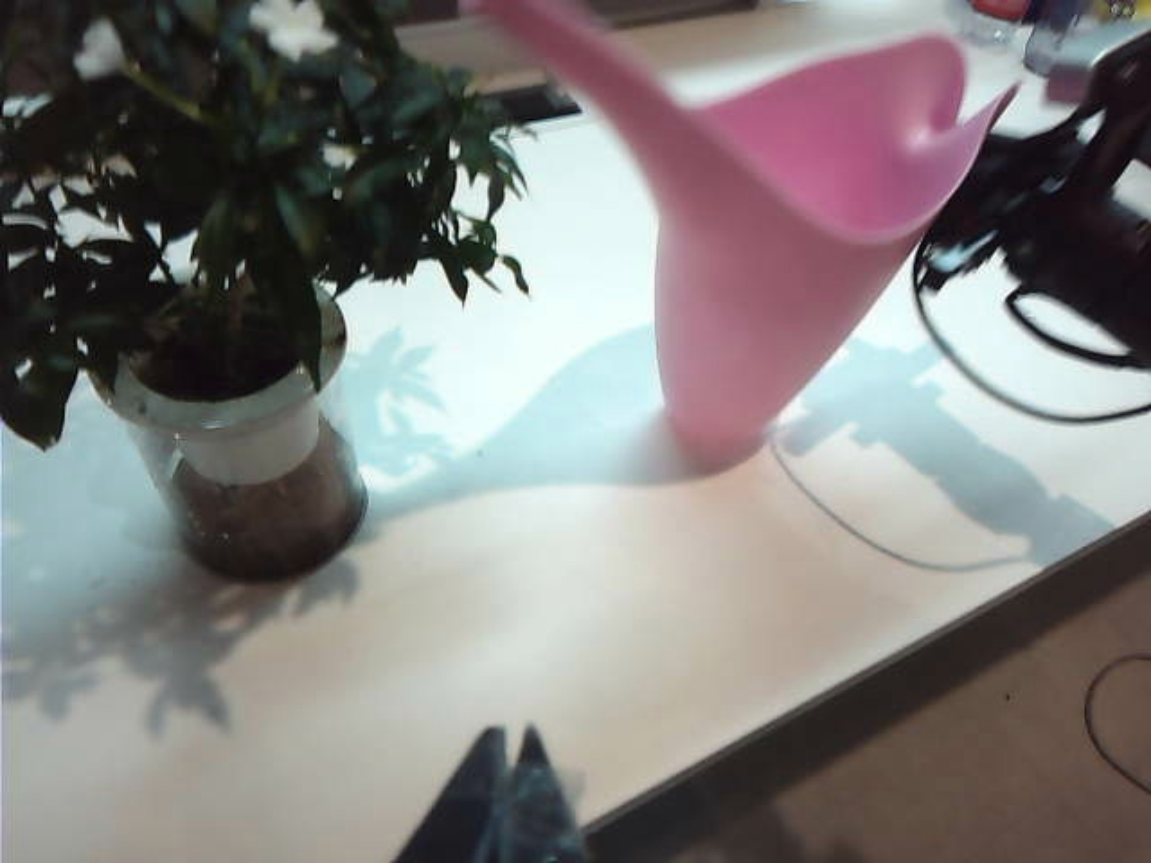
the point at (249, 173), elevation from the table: 11.5 inches
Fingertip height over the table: 12.7 inches
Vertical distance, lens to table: 16.6 inches
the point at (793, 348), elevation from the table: 4.8 inches
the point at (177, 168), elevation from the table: 11.4 inches
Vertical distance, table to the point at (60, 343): 9.0 inches
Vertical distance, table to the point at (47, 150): 10.8 inches
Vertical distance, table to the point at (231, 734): 0.0 inches
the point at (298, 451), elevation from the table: 3.4 inches
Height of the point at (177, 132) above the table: 11.6 inches
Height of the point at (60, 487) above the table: 0.0 inches
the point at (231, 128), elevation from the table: 11.8 inches
